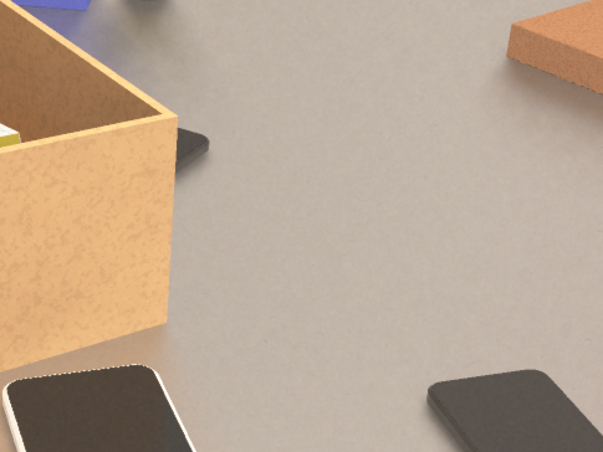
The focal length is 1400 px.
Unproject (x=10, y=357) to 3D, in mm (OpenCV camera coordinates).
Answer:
(-144, 65, 689)

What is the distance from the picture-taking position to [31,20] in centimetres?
78.7

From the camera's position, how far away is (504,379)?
71.2cm

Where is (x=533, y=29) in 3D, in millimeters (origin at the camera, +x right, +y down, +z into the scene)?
(184, -156, 1121)

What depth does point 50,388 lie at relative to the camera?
0.668 meters

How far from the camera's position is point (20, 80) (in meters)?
0.813

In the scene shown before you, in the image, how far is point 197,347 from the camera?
726 mm

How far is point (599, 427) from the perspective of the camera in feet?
2.288

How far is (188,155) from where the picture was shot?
0.910 m

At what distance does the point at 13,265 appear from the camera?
0.666 metres

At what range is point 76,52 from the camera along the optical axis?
2.461 feet
